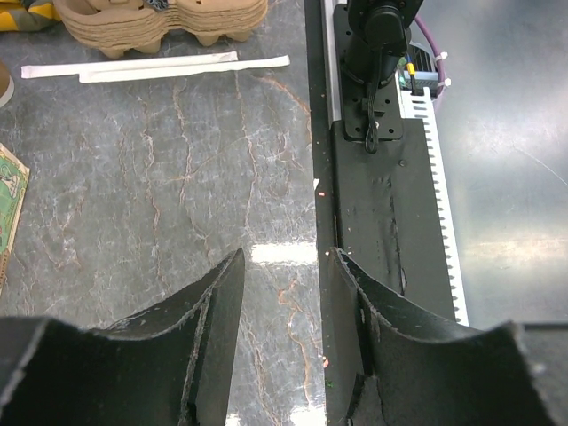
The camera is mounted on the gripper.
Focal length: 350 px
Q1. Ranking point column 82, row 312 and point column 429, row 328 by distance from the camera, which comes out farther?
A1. My answer is point column 82, row 312.

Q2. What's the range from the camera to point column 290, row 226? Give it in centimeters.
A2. I'd say 37 cm.

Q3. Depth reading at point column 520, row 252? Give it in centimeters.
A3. I'd say 39 cm.

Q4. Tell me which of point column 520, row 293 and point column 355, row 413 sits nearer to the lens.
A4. Point column 355, row 413 is in front.

